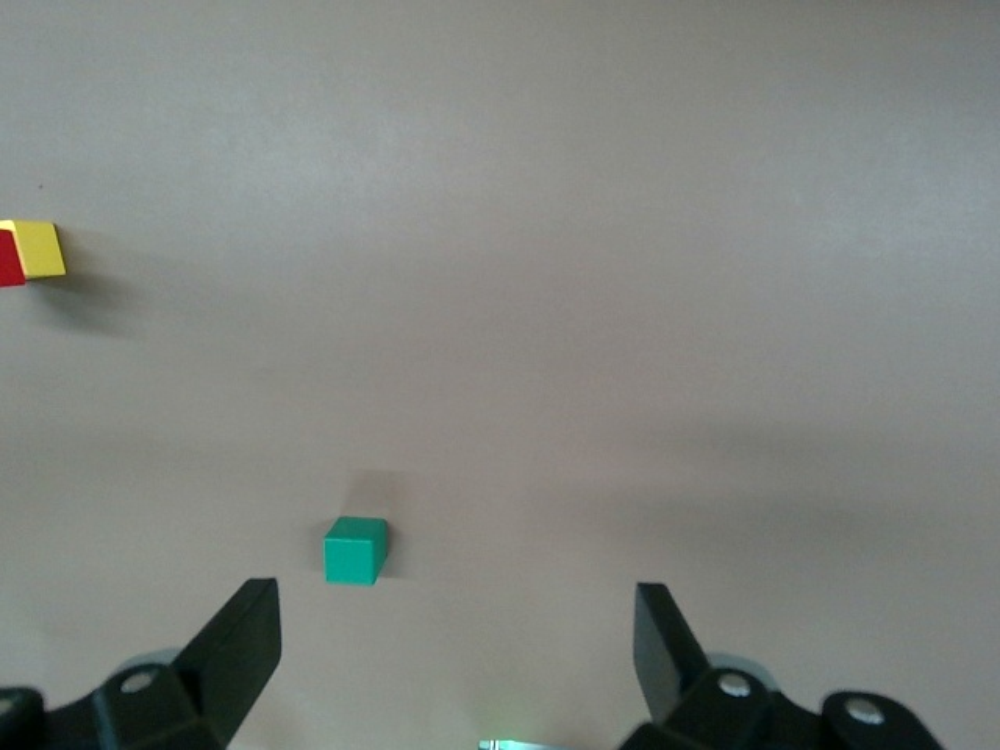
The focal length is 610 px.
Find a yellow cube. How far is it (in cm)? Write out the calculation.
Position in the image: (36, 241)
Endpoints: (26, 221), (40, 277)
Size in pixels = √((40 - 26)² + (277 - 221)²) = 58 px
Real size ≈ 5.2 cm
Depth = focal length × real size / size in pixels = 610 × 5.2 / 58 = 54.7 cm
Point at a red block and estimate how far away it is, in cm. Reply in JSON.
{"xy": [11, 274], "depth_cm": 53.1}
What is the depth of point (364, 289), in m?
0.580
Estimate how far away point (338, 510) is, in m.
0.629
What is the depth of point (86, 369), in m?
0.611
